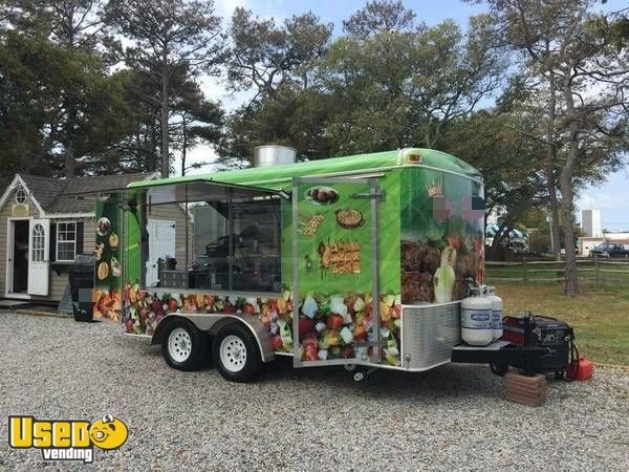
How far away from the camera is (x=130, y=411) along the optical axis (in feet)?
16.7

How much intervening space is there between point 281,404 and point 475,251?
2.87m

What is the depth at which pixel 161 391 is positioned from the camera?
576cm

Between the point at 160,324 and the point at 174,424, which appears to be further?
the point at 160,324

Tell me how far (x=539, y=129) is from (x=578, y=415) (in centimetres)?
1515

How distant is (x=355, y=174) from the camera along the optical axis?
5.56 metres

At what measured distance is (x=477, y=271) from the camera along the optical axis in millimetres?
6422

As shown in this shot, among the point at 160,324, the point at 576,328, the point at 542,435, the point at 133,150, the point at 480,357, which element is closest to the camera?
the point at 542,435

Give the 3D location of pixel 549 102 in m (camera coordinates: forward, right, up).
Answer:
(17.59, 7.69, 4.37)

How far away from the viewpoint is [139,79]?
2884 centimetres

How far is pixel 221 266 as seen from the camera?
261 inches

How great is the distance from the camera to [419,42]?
2003 centimetres

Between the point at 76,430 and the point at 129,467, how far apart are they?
0.98 meters

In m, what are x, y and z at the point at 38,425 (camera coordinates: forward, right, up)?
(4.65, -2.39, -1.63)

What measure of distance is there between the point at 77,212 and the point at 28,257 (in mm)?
1979

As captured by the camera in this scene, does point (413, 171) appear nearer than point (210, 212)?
Yes

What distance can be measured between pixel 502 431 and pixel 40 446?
3811 millimetres

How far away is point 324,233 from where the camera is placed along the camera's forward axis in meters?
5.55

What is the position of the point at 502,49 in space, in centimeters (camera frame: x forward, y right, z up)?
(1781, 623, 616)

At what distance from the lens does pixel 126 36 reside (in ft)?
90.2

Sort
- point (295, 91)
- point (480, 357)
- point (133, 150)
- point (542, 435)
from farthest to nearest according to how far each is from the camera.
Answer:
point (133, 150) > point (295, 91) > point (480, 357) > point (542, 435)

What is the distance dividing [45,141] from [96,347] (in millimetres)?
15032
